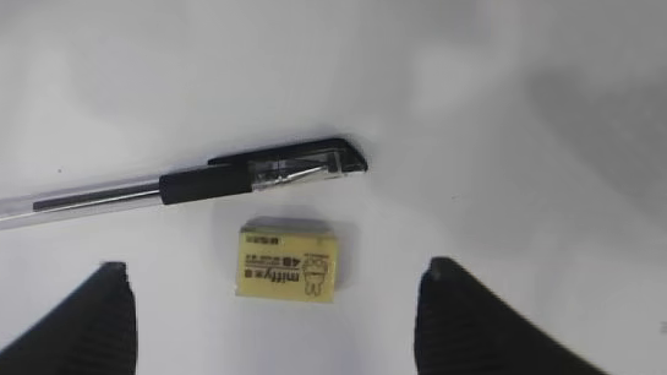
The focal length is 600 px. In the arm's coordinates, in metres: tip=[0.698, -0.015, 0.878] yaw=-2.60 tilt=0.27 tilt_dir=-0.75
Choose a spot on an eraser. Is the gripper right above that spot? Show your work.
Eraser: pixel (288, 261)
Spot straight below the gripper: (286, 188)
Offset right in the image: about 0.000 m
Offset up in the image: about -0.022 m
Image right, in the arm's axes = (cos(yaw), sin(yaw)) = (cos(-2.60), sin(-2.60)) = (-0.857, -0.516)
Image up, in the arm's axes = (-sin(yaw), cos(yaw)) = (0.516, -0.857)
Move = offset right * image right + offset up * image up = 0.000 * (-0.857, -0.516) + (-0.022) * (0.516, -0.857) = (-0.011, 0.019) m
Target = tip + move = (0.698, -0.015) + (-0.011, 0.019) = (0.687, 0.004) m
Distance to move = sqrt((-0.011)^2 + 0.019^2) = 0.022 m
Lined up (within 0.02 m)? 0.022 >= 0.02, so no
